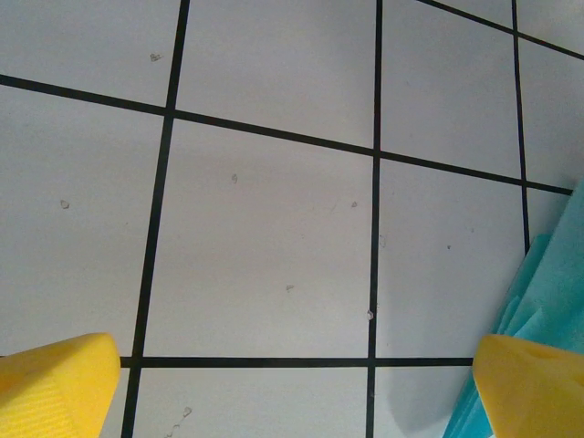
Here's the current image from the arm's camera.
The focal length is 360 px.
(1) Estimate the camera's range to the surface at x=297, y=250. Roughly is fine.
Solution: 16 cm
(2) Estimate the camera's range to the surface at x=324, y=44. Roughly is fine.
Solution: 18 cm
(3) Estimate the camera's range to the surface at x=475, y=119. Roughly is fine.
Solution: 21 cm
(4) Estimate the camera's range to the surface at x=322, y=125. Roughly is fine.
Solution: 17 cm
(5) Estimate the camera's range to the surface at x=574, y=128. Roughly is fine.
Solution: 23 cm
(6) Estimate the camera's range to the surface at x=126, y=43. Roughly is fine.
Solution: 15 cm
